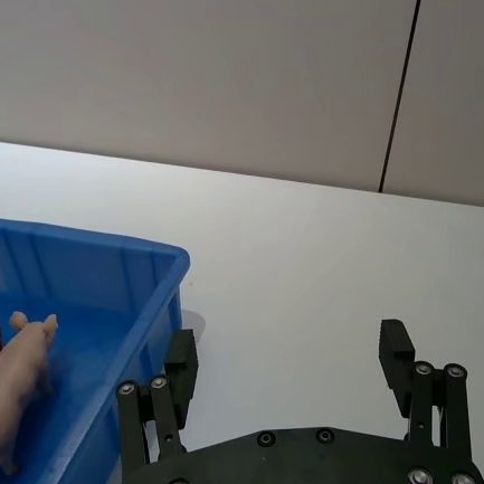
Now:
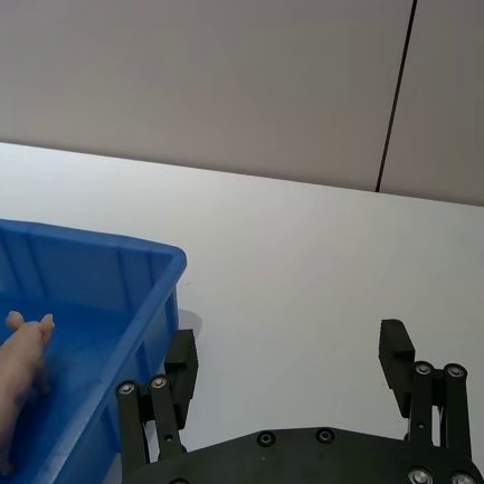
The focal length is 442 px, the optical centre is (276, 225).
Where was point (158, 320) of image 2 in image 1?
[161, 320]
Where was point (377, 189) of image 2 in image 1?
[380, 189]
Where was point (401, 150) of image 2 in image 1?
[404, 150]
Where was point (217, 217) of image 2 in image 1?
[220, 217]
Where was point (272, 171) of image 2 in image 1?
[274, 171]
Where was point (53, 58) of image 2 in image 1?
[56, 58]
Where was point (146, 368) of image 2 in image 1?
[150, 368]
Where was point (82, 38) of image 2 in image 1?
[85, 38]
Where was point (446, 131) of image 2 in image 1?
[449, 131]
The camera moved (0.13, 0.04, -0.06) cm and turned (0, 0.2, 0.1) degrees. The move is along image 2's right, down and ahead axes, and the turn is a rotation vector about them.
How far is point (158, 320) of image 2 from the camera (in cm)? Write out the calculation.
In image 1: (161, 320)
Lens distortion: small
Corrected for the turn = (161, 320) rotated by (0, -0.2, -0.1) degrees = (160, 320)
Shift in x = 160 - 158 = 2 px, too small to triangulate
Estimated depth ~ 29.3 cm
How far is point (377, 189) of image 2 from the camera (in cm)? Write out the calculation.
In image 1: (380, 189)
Lens distortion: small
Corrected for the turn = (380, 189) rotated by (0, -0.2, -0.1) degrees = (378, 189)
Shift in x = 378 - 377 = 1 px, too small to triangulate
Estimated depth ~ 54.8 cm
